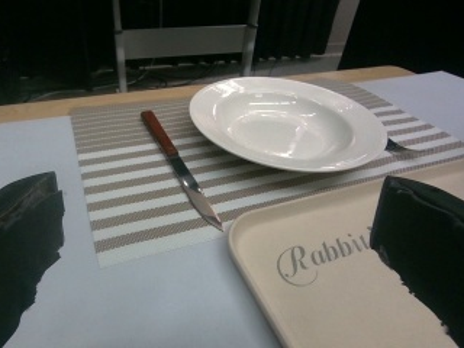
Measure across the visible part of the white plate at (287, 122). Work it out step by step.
Real span: about 20.7 cm
Opposite edges: (188, 108), (386, 141)
Span in pixels = sqrt((386 - 188)^2 + (141 - 108)^2) = 201 px
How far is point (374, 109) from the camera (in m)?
0.455
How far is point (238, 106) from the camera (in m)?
0.404
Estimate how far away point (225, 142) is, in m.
0.308
